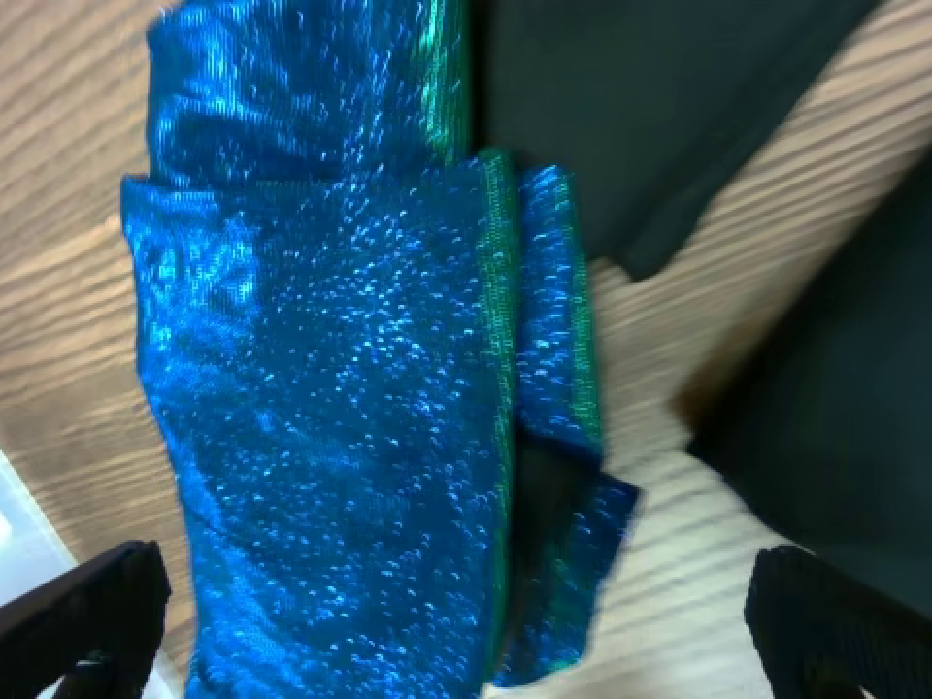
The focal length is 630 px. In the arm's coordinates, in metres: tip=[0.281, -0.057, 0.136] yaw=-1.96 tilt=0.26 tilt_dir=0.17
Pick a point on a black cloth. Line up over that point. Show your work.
Black cloth: at (892, 437)
Going straight down, the gripper lands at: (513, 358)
Gap right in the picture ≈ 0.123 m
Gap up in the picture ≈ -0.015 m
Picture right, in the arm's axes = (cos(yaw), sin(yaw)) = (cos(-1.96), sin(-1.96)) = (-0.379, -0.925)
Picture up, in the arm's axes = (-sin(yaw), cos(yaw)) = (0.925, -0.379)
Move = gap right · picture right + gap up · picture up = 0.123 · (-0.379, -0.925) + (-0.015) · (0.925, -0.379) = (-0.060, -0.108) m
Goal = tip + move = (0.281, -0.057) + (-0.060, -0.108) = (0.221, -0.165) m
Distance to move = √((-0.060)² + (-0.108)²) = 0.124 m
Lined up before moving (within 0.02 m)? 0.124 ≥ 0.02, so no
